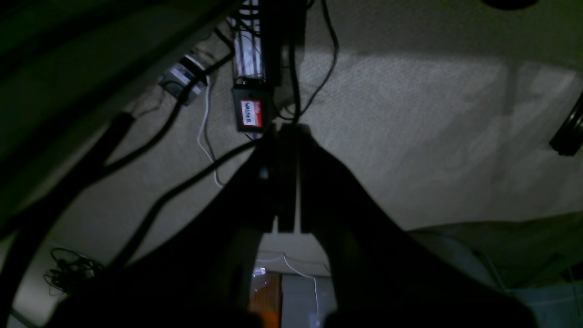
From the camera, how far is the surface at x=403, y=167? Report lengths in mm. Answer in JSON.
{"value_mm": 813}

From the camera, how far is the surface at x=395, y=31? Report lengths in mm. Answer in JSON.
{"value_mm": 561}

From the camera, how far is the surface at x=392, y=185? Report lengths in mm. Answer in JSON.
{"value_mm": 866}

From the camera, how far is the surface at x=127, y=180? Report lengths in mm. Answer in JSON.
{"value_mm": 930}

